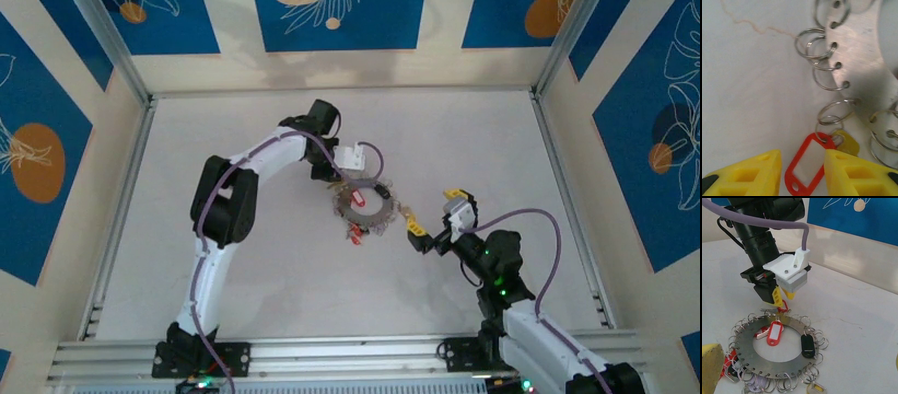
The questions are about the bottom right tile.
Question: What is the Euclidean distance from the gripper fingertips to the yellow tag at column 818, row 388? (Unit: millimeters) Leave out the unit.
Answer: 182

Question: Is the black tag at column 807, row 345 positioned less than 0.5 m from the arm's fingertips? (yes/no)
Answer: Yes.

